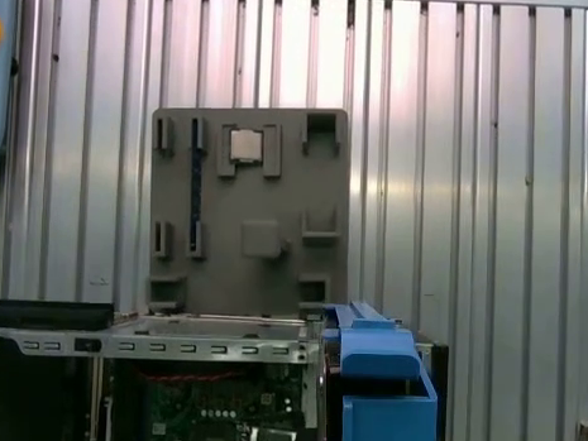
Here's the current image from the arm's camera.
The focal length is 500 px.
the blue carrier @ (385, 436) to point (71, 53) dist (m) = 0.58
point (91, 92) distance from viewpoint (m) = 0.57
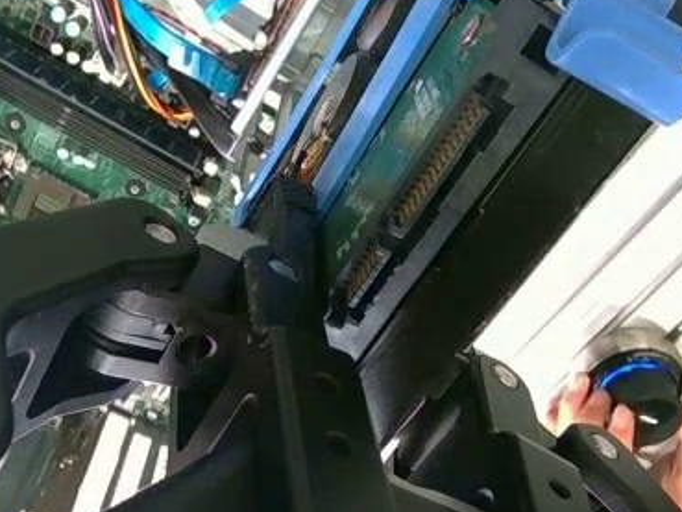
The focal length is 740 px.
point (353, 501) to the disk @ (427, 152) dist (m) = 0.06
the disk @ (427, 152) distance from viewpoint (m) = 0.12
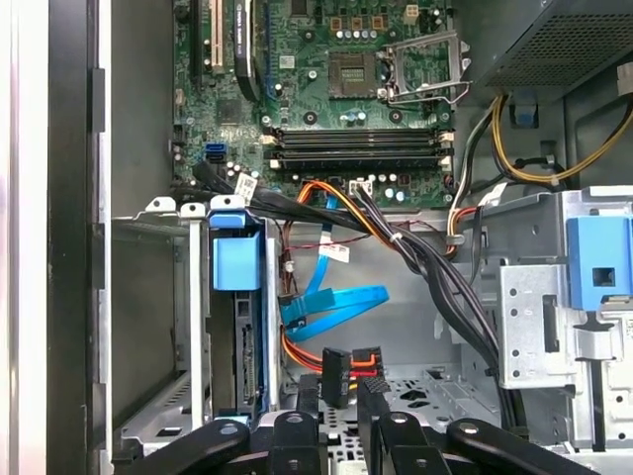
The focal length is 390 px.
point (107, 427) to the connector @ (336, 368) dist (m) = 0.11
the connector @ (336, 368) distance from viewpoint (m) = 0.17
